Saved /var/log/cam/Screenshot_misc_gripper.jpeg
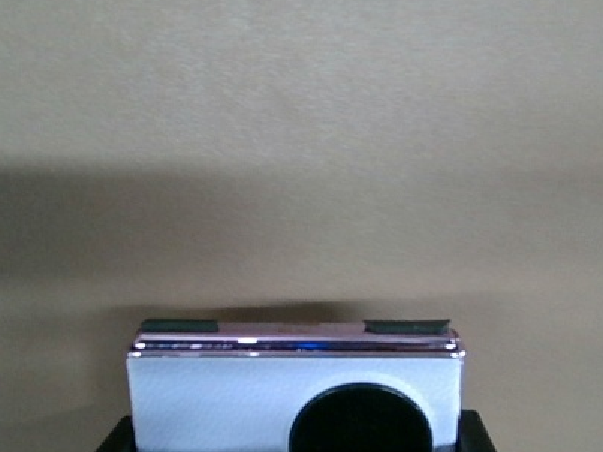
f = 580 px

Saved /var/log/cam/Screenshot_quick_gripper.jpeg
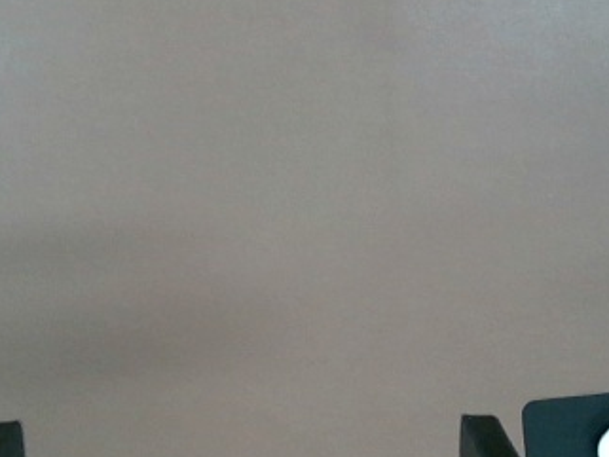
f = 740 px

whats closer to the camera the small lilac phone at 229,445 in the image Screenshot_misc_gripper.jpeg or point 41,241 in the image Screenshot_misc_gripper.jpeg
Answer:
The closer one is the small lilac phone at 229,445 in the image Screenshot_misc_gripper.jpeg.
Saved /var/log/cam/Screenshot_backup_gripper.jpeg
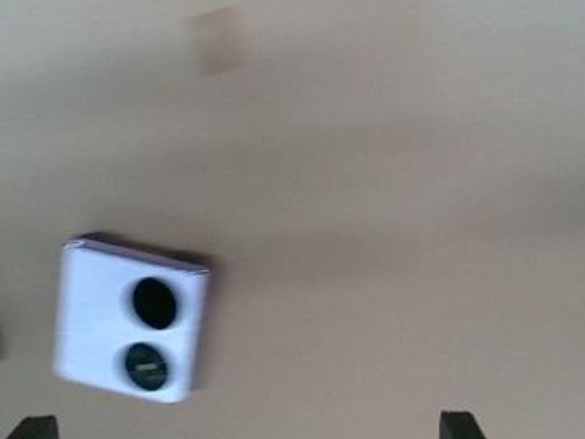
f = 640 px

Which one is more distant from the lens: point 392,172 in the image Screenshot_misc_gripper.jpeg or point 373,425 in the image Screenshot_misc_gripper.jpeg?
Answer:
Point 392,172 in the image Screenshot_misc_gripper.jpeg sits farther back.
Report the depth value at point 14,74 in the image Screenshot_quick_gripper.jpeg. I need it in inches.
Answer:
21.3 inches, roughly.
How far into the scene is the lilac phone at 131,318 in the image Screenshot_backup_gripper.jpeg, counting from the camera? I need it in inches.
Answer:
13.9 inches, roughly.
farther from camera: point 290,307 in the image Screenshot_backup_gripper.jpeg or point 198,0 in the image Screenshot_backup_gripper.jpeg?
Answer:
My answer is point 290,307 in the image Screenshot_backup_gripper.jpeg.
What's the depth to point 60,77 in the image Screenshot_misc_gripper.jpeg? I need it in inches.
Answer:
Maybe 5.8 inches.
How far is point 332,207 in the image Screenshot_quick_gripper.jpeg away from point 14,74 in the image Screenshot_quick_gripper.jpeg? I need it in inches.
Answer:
Around 10.3 inches.
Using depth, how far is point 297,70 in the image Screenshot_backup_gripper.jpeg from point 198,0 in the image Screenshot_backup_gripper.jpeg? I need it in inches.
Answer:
They're about 2.3 inches apart.
